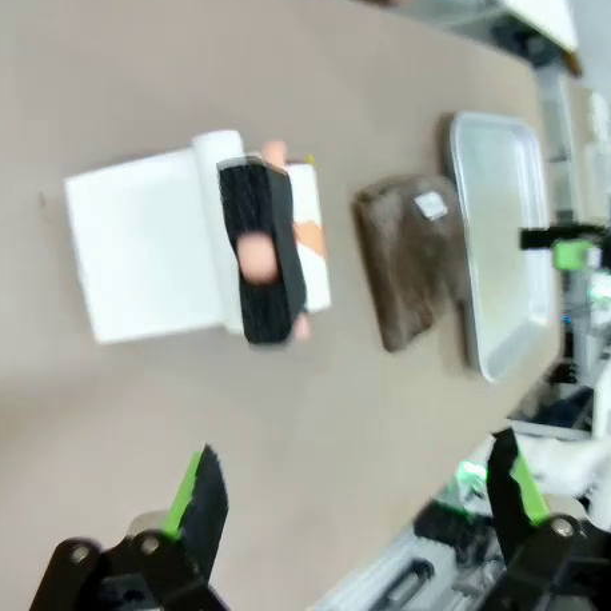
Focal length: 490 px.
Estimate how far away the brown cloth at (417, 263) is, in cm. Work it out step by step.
Physical size ~ 16.0 cm
Edges: (400, 178), (431, 326)
Apparent size = sqrt((431 - 400)**2 + (326 - 178)**2) = 151 px
Distance from the camera = focal length * physical size / apparent size = 490 * 16.0 / 151 = 51.9 cm
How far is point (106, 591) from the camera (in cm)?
7.9
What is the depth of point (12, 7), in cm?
22.3
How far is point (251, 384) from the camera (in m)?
0.371
